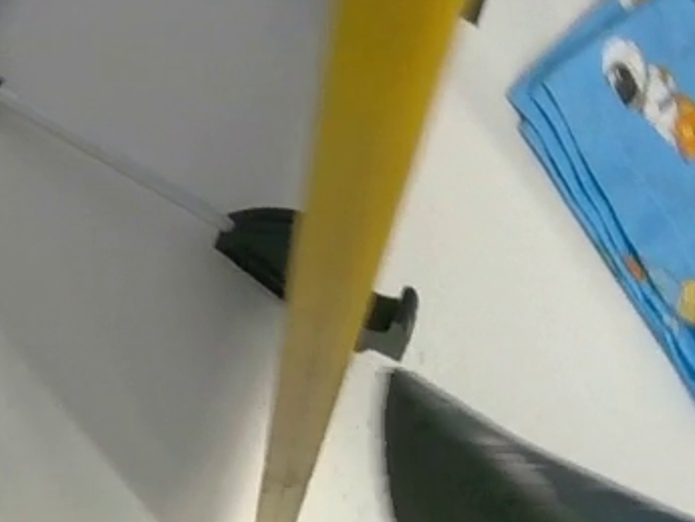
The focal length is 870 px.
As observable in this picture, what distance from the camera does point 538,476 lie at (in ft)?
0.338

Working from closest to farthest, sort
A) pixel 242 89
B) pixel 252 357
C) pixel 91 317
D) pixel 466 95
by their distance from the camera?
pixel 91 317 < pixel 252 357 < pixel 242 89 < pixel 466 95

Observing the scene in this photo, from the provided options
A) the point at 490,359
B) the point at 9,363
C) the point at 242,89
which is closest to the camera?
the point at 9,363

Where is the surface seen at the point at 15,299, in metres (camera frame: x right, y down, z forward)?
(-0.090, 0.010, 0.226)

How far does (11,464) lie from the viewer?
0.213 metres

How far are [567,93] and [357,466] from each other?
8.41 inches

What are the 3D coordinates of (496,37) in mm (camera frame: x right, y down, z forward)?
(63, -99, 411)

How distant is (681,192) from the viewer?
463 millimetres

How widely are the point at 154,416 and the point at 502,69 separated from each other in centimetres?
23.9

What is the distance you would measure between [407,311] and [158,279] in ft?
0.282

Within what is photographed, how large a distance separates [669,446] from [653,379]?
0.029 m

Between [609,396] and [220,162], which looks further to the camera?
[609,396]

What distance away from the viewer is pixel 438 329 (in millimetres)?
338

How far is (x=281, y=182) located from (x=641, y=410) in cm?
20.4

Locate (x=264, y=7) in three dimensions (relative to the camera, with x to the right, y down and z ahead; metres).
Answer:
(-0.031, -0.092, 0.317)

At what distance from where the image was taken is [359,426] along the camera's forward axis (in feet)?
0.979

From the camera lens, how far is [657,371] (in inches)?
16.69

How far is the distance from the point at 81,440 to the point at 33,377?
2.2cm

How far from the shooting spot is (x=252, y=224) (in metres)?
0.263

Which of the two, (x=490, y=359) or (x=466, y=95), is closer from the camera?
(x=490, y=359)

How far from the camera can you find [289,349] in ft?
0.289

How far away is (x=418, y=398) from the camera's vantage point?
0.458 ft

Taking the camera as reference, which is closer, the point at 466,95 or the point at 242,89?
the point at 242,89
